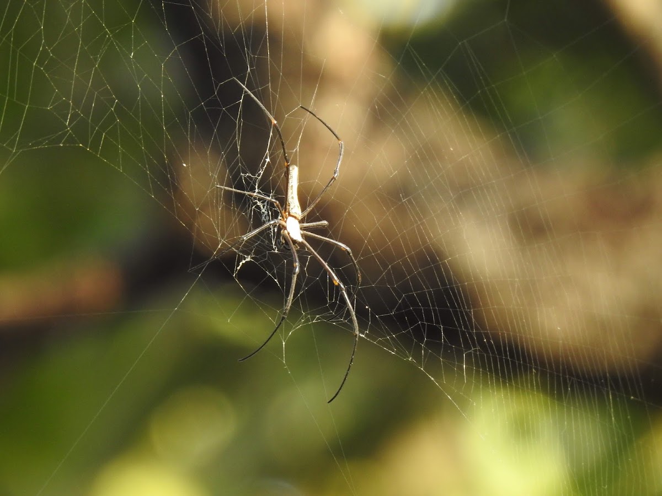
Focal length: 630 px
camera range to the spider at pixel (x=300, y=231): 24 cm.
